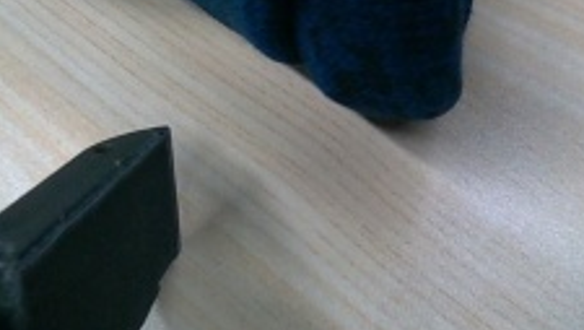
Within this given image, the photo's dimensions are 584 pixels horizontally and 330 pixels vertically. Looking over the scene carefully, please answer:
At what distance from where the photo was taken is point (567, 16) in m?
0.112

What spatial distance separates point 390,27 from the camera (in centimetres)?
8.2

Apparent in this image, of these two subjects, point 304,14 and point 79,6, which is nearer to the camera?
point 304,14

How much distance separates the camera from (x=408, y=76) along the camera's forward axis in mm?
87

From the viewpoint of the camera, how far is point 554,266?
9.4 cm

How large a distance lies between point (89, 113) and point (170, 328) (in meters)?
0.046

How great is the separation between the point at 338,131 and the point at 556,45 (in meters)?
0.049

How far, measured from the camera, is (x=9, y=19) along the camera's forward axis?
0.131m

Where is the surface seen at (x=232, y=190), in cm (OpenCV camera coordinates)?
(-1.0, 0.5, 10.8)

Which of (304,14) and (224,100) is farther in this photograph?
(224,100)

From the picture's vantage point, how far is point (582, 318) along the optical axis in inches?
3.56

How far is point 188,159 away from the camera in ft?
0.367

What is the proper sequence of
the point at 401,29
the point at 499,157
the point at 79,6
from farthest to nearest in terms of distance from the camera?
the point at 79,6, the point at 499,157, the point at 401,29

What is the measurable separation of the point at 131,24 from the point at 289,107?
4.1 centimetres

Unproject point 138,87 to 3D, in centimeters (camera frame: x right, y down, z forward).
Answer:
(-3.0, -1.6, 11.9)

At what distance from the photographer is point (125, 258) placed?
2.65 inches

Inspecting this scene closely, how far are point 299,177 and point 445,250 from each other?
3.0cm

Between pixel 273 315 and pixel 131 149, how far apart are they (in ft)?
0.139

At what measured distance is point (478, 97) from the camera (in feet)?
0.353

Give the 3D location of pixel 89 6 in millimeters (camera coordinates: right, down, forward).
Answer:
(-44, -35, 129)

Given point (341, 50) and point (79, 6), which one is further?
point (79, 6)

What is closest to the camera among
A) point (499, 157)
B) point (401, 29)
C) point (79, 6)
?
point (401, 29)

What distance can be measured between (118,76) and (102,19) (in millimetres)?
16
